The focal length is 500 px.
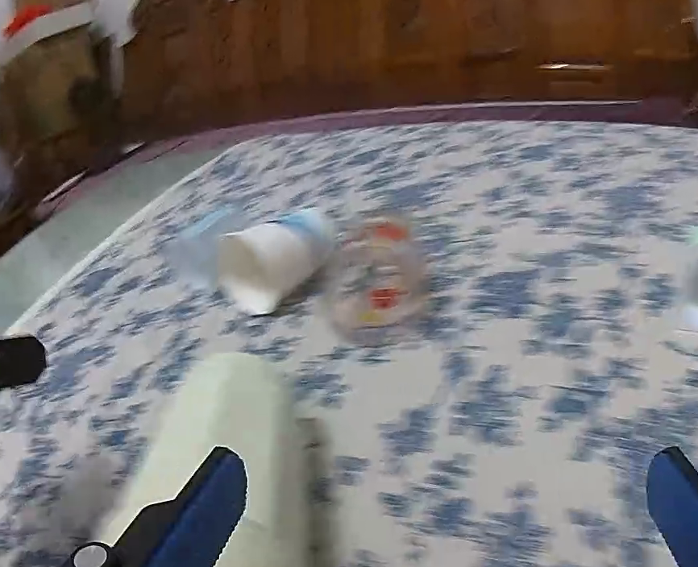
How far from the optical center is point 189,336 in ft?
1.301

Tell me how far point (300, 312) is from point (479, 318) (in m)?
0.139

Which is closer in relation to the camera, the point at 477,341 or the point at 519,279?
the point at 477,341

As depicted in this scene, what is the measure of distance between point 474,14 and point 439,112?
325 mm

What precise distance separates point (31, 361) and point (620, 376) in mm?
296

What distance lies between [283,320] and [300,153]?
0.446 m

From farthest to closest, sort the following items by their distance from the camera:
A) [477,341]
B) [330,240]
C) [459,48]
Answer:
[459,48], [330,240], [477,341]

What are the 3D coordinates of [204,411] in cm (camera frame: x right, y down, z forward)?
(-6.7, 5.7, 21.5)

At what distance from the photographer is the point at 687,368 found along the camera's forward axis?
242 mm

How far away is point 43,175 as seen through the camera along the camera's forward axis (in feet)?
5.438

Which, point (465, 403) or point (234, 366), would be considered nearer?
point (234, 366)

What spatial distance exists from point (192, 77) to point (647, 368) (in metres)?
1.876

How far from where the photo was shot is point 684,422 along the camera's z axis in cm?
21.3

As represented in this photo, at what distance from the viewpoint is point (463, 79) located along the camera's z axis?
1300 mm

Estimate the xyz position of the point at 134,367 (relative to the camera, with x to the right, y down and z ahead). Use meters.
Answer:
(-0.179, 0.065, 0.378)

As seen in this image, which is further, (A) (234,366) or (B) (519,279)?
(B) (519,279)

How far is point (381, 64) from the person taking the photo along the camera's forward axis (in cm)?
139.5

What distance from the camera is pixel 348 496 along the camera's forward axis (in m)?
0.237

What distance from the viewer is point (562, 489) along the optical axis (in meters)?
0.206

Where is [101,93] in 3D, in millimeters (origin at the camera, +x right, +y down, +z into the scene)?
(-1093, -813, 1838)

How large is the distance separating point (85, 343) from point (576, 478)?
0.433 metres

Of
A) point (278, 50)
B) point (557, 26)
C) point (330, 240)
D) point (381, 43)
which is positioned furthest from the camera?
point (278, 50)

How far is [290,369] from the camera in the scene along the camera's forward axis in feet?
1.088
